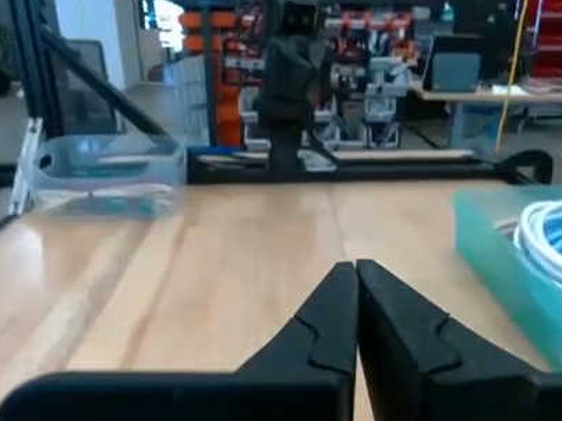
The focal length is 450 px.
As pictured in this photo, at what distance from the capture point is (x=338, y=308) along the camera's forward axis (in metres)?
0.077

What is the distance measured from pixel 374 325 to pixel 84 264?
0.472 m

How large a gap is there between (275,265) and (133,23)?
16.855ft

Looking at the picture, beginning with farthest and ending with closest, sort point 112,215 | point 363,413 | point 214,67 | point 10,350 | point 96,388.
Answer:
point 214,67, point 112,215, point 10,350, point 363,413, point 96,388

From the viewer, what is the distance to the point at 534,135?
15.005 feet

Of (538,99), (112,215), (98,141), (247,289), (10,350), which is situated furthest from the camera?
(538,99)

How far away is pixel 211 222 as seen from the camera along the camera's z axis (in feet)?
1.948

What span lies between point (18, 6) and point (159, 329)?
0.515 metres

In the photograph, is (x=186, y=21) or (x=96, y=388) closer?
(x=96, y=388)

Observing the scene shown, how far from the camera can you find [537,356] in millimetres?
341

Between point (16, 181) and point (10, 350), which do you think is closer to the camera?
point (10, 350)

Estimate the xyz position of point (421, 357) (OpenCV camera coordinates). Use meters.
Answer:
(0.019, 0.020, 0.061)

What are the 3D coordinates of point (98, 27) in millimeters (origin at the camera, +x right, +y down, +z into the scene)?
(-1909, -1926, 4763)

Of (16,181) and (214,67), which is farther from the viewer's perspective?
(214,67)

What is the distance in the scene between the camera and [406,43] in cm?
227.0

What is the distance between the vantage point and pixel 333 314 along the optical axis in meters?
0.075

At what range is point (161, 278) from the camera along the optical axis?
466 mm

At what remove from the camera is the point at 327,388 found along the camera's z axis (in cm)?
3.4

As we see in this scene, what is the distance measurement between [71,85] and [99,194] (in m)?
0.216

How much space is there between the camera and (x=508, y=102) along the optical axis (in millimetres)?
2121

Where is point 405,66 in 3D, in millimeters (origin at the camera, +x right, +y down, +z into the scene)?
(634, -734, 2228)

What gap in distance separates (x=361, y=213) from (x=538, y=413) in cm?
58.3

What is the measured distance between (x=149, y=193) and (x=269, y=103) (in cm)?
22.3
